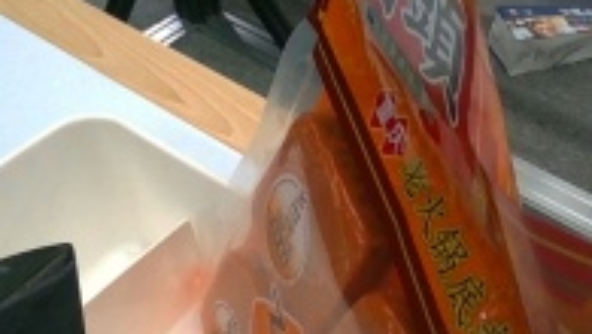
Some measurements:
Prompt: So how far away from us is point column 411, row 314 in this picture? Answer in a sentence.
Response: From the viewpoint of this photo, point column 411, row 314 is 157 mm away.

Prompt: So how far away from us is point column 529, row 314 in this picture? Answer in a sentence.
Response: From the viewpoint of this photo, point column 529, row 314 is 133 mm away.

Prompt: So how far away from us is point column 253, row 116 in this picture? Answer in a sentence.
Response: From the viewpoint of this photo, point column 253, row 116 is 475 mm away.

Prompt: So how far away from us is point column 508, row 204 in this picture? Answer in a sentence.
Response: From the viewpoint of this photo, point column 508, row 204 is 137 mm away.

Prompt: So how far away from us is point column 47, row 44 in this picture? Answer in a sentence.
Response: From the viewpoint of this photo, point column 47, row 44 is 514 mm away.

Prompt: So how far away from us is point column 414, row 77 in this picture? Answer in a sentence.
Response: From the viewpoint of this photo, point column 414, row 77 is 166 mm away.

